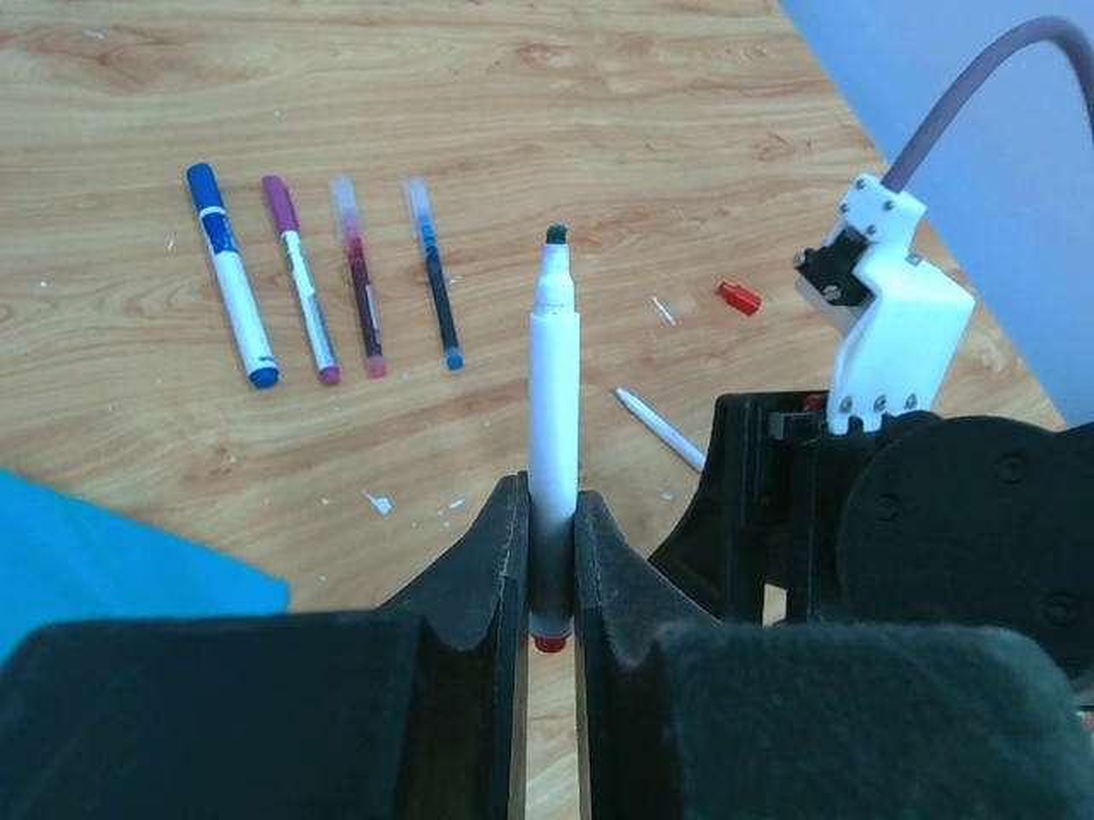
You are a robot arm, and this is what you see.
The distance from the camera to the purple-capped pen located at (276, 188) is 40 cm.
The overall length of the white pen located at (556, 323) works out to 8 cm.
Along the camera's viewing axis, the thin white stick located at (633, 402) is 44 cm out.
The white pen located at (556, 323) is at a depth of 12 cm.
